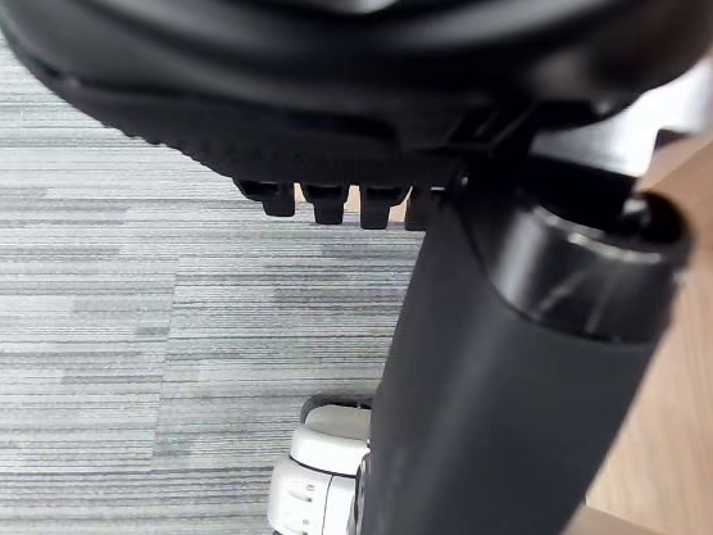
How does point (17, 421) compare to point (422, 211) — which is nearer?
point (422, 211)

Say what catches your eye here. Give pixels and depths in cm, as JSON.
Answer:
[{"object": "wooden panel", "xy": [708, 329], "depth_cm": 52.1}]

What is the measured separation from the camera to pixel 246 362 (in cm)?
56.5

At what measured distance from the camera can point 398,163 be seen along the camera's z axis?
0.065 m

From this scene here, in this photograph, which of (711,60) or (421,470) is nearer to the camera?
(421,470)

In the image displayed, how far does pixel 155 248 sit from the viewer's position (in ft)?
2.025

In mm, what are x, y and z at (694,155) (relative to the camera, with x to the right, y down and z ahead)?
(301, -99, 336)

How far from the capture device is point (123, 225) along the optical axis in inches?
24.76

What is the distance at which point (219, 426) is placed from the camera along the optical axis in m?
0.537

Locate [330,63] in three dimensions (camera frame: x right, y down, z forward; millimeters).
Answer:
(-3, -23, 43)

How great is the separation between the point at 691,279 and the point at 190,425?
74.4 cm

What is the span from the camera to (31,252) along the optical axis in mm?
610

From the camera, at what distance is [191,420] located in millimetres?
539

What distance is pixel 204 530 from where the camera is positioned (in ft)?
1.632

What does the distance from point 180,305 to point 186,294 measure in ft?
0.065

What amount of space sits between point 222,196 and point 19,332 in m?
0.358

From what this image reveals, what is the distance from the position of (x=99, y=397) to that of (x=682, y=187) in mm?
762
